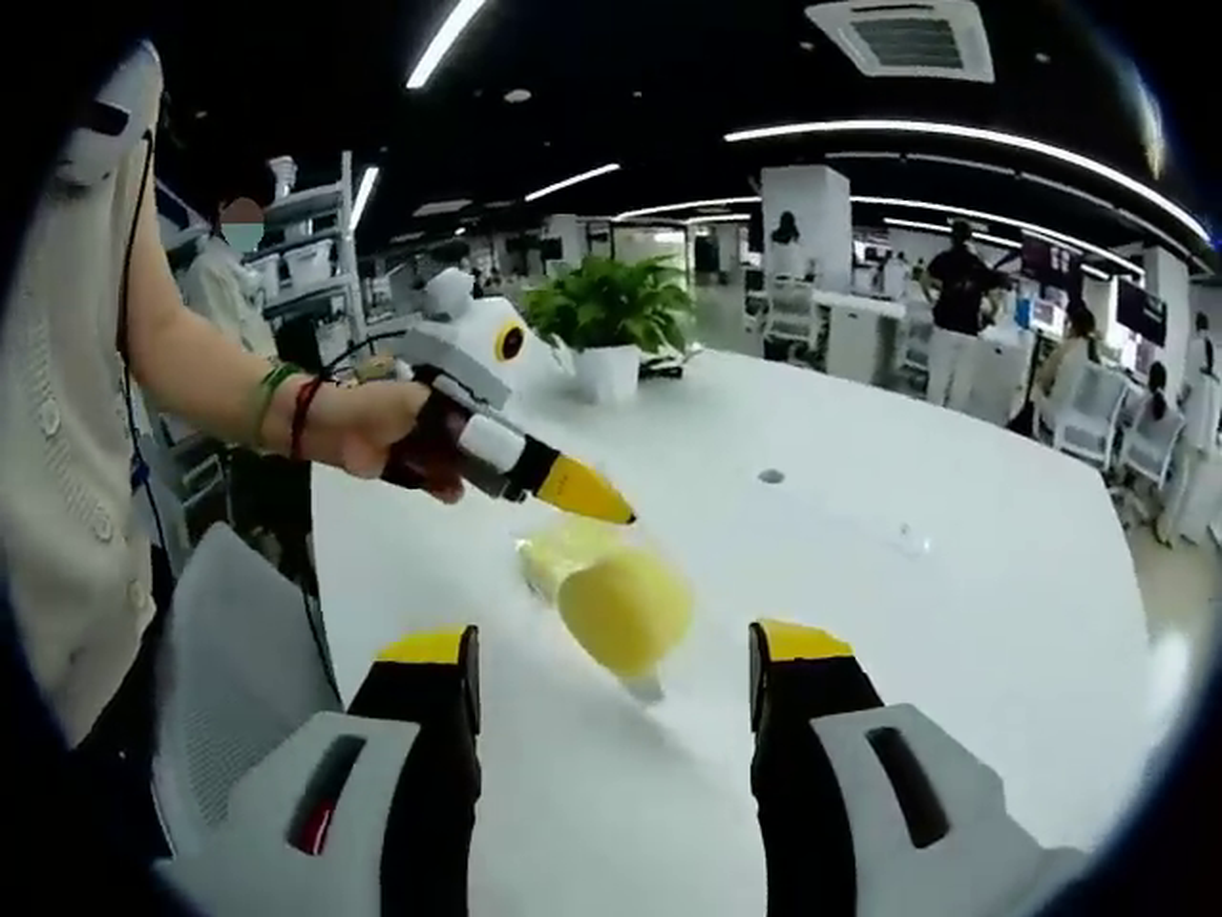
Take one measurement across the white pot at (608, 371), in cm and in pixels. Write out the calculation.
Actual size: about 13.8 cm
Edges: (575, 375), (638, 375)
Size in the image = 638 - 575 = 63 px
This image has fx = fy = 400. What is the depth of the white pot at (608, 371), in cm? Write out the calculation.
Distance from the camera = focal length * actual size / size in the image = 400 * 13.8 / 63 = 87.6 cm
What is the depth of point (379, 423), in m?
0.221
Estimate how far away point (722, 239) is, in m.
5.088
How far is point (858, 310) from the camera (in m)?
2.523
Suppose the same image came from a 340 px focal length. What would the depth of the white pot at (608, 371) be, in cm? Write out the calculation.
Distance from the camera = focal length * actual size / size in the image = 340 * 13.8 / 63 = 74.5 cm
